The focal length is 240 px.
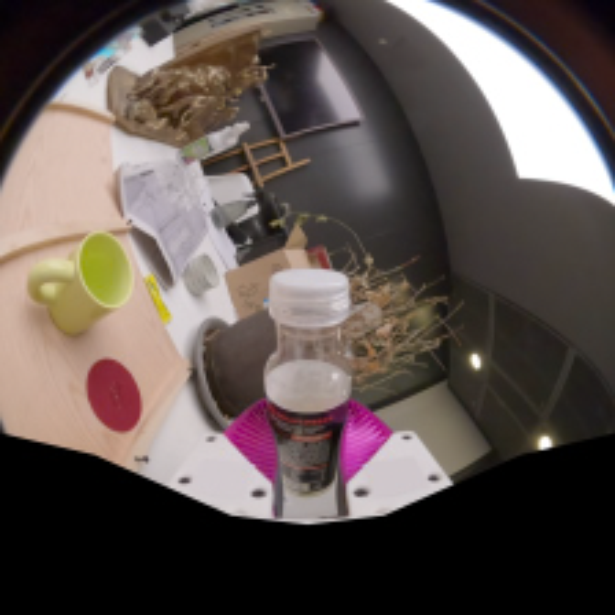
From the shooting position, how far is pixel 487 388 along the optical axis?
7.611ft

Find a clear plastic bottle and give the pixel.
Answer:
[308, 372]

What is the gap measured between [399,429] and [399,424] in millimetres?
109

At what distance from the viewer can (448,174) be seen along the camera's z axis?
72.77 inches

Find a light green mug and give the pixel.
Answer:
[91, 278]

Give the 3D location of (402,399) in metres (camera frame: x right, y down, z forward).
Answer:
(1.635, 1.636, 3.763)

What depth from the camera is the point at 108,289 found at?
0.191 m

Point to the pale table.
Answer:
(56,193)

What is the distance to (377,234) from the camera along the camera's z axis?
2.456 m

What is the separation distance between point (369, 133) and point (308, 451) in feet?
9.118

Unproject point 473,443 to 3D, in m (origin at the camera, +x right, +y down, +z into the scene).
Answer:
(2.481, 2.069, 2.471)

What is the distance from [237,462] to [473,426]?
4.140 m

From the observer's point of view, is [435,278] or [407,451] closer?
[407,451]

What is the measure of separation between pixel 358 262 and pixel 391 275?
454mm

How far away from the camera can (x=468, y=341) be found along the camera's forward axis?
2685 millimetres

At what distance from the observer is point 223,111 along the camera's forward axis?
2.033 ft

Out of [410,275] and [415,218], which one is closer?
[415,218]

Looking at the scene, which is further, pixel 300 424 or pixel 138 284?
pixel 138 284

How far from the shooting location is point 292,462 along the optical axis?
122mm

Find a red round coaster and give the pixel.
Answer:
[113, 393]

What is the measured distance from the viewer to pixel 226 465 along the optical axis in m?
0.073
